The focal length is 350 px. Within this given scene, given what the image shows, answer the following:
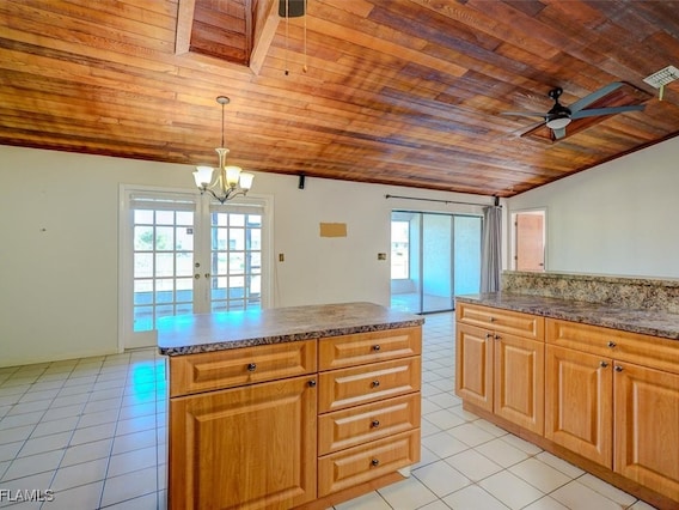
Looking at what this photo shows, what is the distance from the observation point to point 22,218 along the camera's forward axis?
3.83 meters

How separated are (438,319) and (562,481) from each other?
14.2 feet

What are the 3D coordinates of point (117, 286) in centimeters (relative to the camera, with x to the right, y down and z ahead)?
(-256, 37, 420)

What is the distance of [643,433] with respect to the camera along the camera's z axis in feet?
5.31

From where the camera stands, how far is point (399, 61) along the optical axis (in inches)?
113

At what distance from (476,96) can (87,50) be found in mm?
3270

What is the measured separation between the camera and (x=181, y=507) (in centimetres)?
138

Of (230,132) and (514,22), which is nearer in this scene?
(514,22)

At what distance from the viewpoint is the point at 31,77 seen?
2.87 meters

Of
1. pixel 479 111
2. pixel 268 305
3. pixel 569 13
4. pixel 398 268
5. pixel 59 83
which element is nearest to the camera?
pixel 569 13

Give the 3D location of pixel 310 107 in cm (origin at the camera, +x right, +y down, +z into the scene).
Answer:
(-28, -146, 351)

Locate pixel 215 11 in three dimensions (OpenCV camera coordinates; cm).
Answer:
(-90, -178, 262)

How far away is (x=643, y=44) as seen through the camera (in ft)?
9.06

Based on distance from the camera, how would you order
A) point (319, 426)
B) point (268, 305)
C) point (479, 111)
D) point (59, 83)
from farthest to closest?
point (268, 305), point (479, 111), point (59, 83), point (319, 426)

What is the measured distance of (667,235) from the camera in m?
4.79

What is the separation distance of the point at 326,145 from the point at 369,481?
3.57 metres

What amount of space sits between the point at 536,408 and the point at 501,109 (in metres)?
3.03

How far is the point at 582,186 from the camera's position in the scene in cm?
584

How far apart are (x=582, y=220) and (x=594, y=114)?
3.54 m

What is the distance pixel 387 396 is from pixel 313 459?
0.45 metres

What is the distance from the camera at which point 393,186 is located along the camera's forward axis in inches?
231

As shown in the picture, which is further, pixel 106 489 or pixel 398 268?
pixel 398 268
